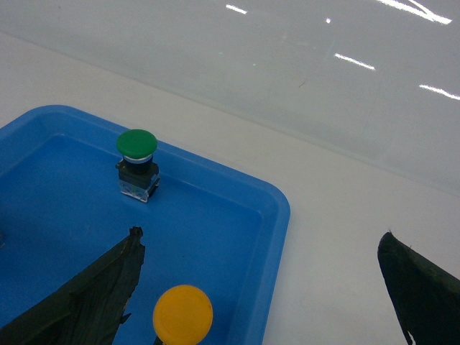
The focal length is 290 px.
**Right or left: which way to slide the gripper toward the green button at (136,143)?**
In this image, the green button at (136,143) sits on the gripper's left.

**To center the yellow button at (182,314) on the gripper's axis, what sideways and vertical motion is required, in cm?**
To center the yellow button at (182,314) on the tool axis, the gripper moves 4.3 cm left and 9.6 cm down.

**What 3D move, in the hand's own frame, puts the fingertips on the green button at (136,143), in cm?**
The fingertips will meet the green button at (136,143) after a gripper-frame move of 10.4 cm left, 3.7 cm down and 17.4 cm forward.

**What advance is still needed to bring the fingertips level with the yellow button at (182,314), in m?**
Counting only the direction the gripper points, the yellow button at (182,314) is ahead of the jaw tips by 0.037 m.

